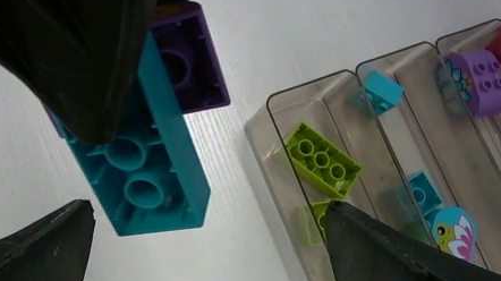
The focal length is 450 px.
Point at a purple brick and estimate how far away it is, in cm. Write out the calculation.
Pixel: (474, 83)
Opposite edges: (464, 51), (498, 112)
Size in pixels = √((498 − 464)² + (112 − 51)²) = 70 px
True size ≈ 6.1 cm
Depth = focal length × true size ÷ size in pixels = 450 × 6.1 ÷ 70 = 39.2 cm
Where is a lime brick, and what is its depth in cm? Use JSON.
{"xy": [323, 158], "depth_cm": 35.8}
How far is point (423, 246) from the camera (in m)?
0.099
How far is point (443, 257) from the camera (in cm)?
9.3
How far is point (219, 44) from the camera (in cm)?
38.8
